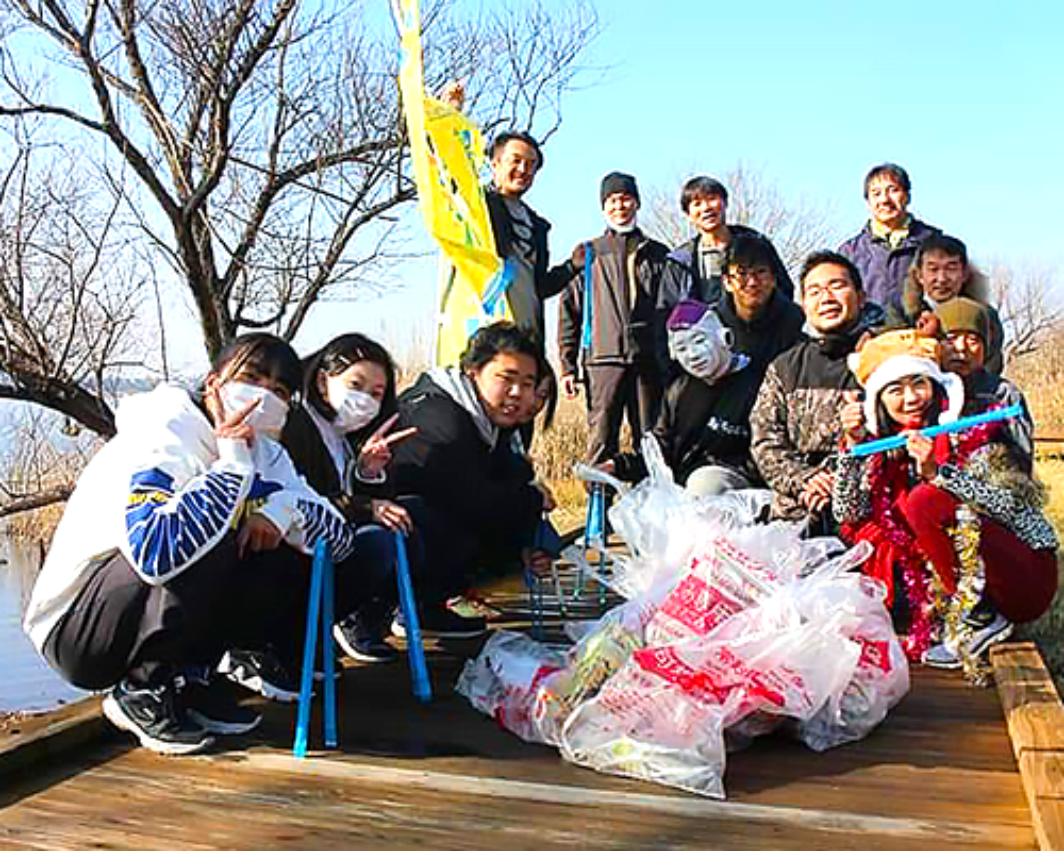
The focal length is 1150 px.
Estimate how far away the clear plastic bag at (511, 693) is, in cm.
298.0
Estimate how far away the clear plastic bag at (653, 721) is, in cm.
249.4
